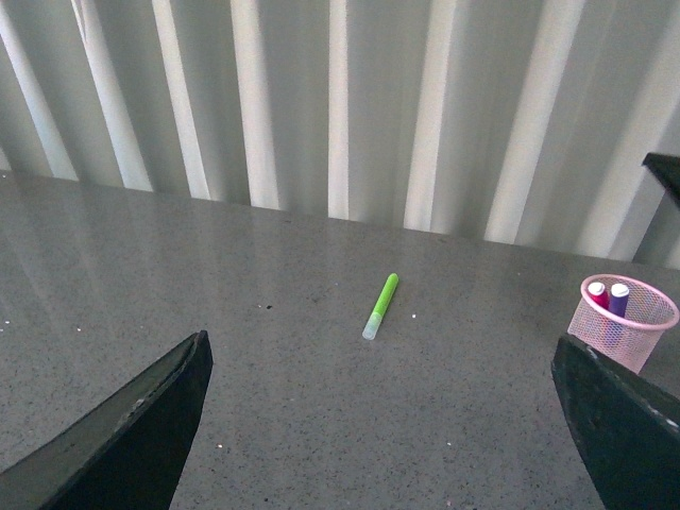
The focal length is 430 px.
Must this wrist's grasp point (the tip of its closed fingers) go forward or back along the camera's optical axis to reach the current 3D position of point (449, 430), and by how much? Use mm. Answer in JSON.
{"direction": "forward", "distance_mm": 301}

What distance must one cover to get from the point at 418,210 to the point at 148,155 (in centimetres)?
53.9

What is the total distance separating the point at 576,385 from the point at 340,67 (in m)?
0.618

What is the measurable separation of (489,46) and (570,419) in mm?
618

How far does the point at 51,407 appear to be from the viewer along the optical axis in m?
0.411

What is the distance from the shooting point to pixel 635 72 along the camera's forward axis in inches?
22.57

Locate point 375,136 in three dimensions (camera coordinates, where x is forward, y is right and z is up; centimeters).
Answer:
(69.8, 5.9, 20.5)

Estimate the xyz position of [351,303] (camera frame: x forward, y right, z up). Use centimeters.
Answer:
(56.6, 1.5, -5.6)

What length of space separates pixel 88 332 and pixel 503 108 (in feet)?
2.119

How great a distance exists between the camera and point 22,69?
0.777 meters

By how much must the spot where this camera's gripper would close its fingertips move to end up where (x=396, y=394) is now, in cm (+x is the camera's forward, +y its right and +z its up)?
(33.6, 5.0, -11.7)

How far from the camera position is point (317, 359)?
1.562ft

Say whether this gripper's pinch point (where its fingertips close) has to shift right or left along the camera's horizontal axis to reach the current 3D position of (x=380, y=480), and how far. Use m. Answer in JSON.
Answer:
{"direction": "right", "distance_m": 0.026}

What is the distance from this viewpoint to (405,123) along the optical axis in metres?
0.681

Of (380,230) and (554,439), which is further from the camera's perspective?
(380,230)

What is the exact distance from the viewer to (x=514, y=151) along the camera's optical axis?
0.645 metres

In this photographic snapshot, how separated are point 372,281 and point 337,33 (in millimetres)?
355

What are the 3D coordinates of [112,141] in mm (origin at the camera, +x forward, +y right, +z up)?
(825, -446, 234)

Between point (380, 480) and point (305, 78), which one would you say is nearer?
point (380, 480)

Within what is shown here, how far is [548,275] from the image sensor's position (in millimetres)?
645

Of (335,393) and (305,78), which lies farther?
(305,78)

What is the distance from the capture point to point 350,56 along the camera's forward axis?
608 millimetres

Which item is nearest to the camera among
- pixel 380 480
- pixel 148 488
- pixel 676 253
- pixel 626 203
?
pixel 148 488

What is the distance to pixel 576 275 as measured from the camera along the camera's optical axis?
648mm

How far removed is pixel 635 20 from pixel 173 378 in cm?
70.4

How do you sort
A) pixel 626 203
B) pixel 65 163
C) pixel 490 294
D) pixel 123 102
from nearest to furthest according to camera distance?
1. pixel 490 294
2. pixel 626 203
3. pixel 123 102
4. pixel 65 163

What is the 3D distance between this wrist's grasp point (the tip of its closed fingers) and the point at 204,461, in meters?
0.332
